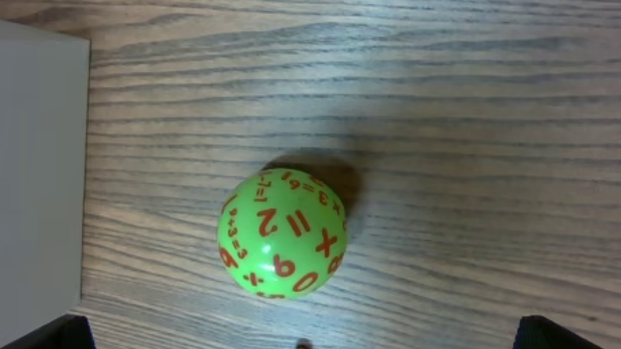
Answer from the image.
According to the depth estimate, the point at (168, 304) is 29.6 cm from the camera.
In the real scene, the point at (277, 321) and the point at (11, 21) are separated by 24.6 cm, point to point.
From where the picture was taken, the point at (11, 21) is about 25.9 cm away.
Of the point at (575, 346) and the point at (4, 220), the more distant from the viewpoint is the point at (4, 220).
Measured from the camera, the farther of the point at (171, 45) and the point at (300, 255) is the point at (171, 45).
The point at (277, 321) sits 28.2 cm from the camera.
